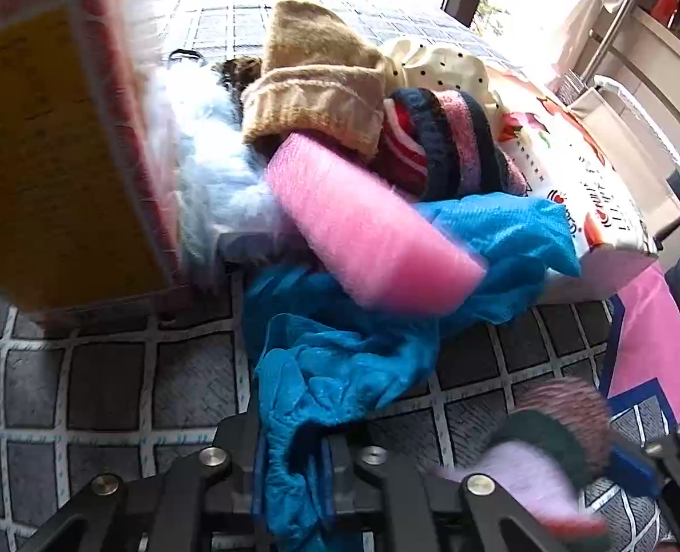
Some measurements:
<question>Is the spot at pixel (x=430, y=165) more in the foreground than the spot at pixel (x=43, y=236)?</question>
<answer>no</answer>
<question>If you stretched a string from the spot at pixel (x=98, y=249) straight to the spot at pixel (x=319, y=211), how long would it be?</question>
<answer>around 6.7 cm</answer>
<question>Guess how far the spot at pixel (x=238, y=193) is from the lens.</question>
<answer>around 11.4 cm</answer>
<question>Measure the spot at pixel (x=430, y=165) to the spot at pixel (x=238, y=193), straight line.</question>
<answer>around 7.3 cm</answer>
